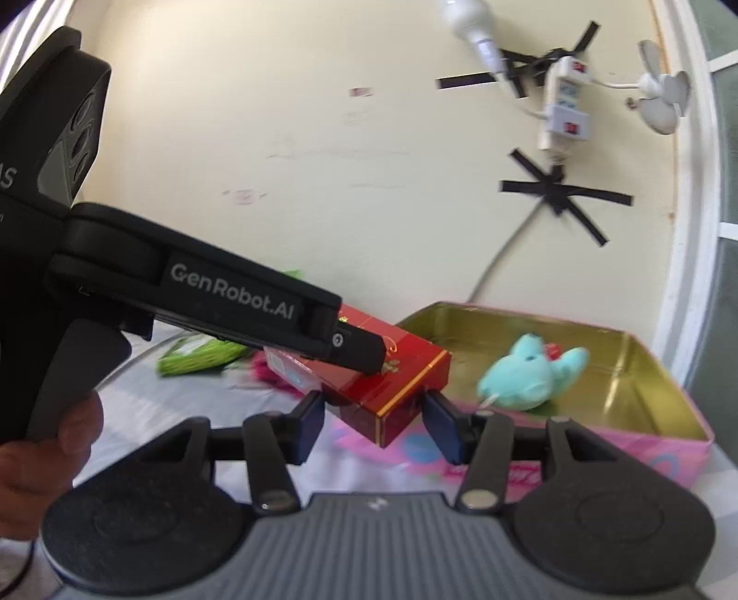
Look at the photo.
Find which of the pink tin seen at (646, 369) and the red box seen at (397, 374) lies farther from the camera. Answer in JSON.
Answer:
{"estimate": "pink tin"}
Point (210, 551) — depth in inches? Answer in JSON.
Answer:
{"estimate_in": 1.6}
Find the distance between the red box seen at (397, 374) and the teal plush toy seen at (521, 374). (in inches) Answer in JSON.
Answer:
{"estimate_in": 8.6}
